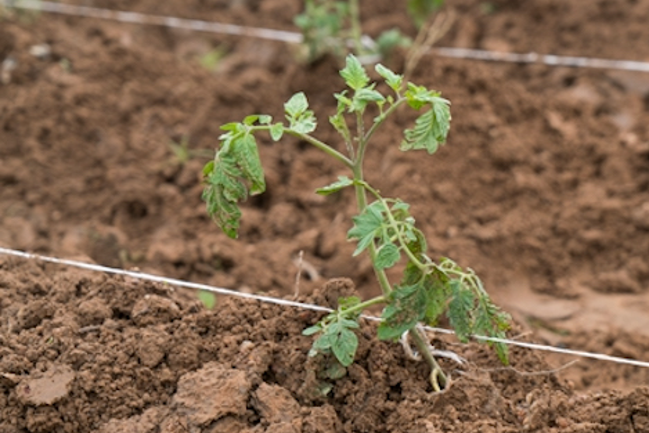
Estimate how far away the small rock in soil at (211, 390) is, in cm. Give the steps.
Edge pixels: (172, 397), (248, 397)
True size ≈ 18.4 cm
Apparent size = 248 - 172 = 76 px
Focal length ≈ 960 px
Depth = focal length × true size / apparent size = 960 × 18.4 / 76 = 232.4 cm
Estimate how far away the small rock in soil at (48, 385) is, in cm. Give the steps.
Edge pixels: (15, 397), (74, 372)
True size ≈ 15.7 cm
Apparent size = √((74 - 15)² + (397 - 372)²) = 64 px
Depth = focal length × true size / apparent size = 960 × 15.7 / 64 = 235.5 cm
